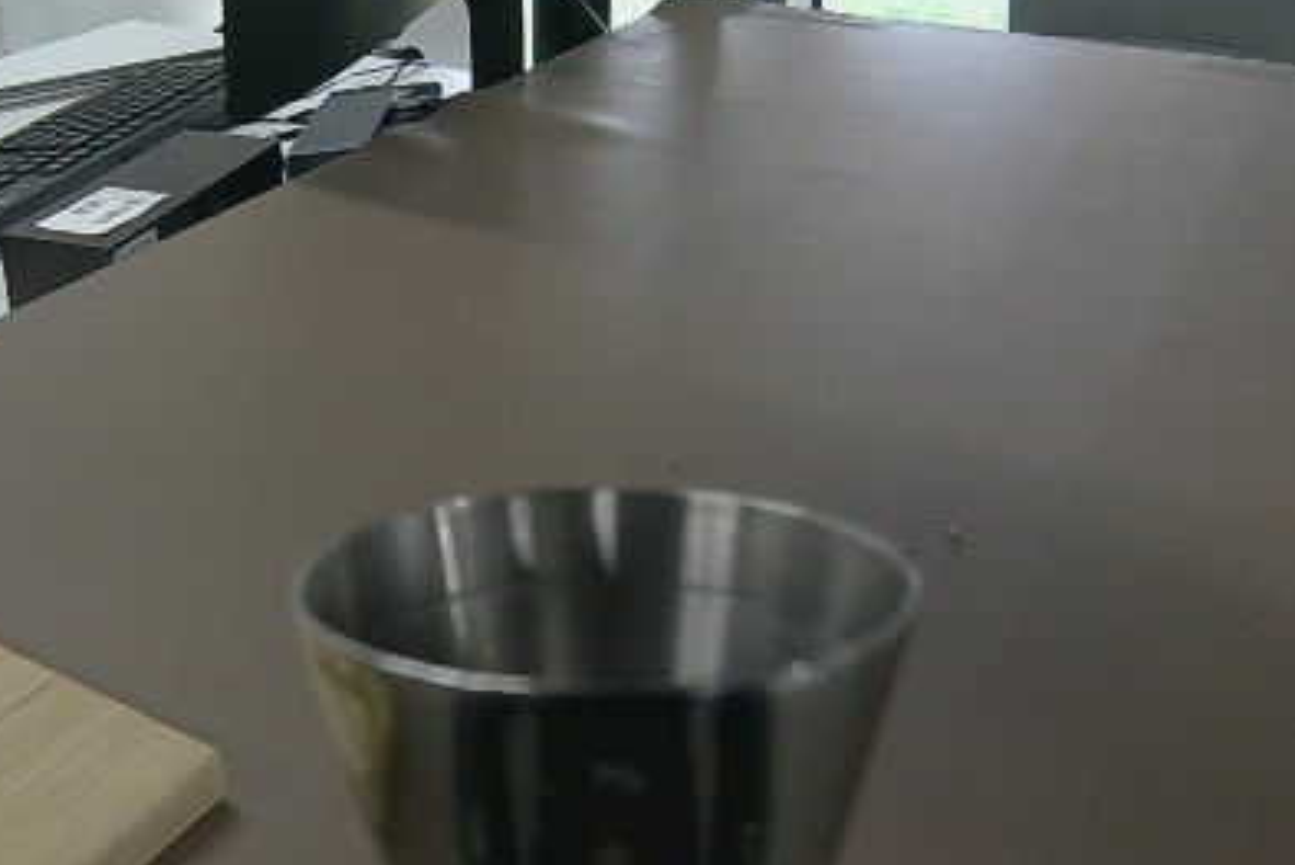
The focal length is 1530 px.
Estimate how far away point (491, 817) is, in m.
0.104
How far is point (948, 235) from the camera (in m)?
0.826
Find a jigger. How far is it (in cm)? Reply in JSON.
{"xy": [603, 698], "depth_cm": 9.7}
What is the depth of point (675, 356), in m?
0.692
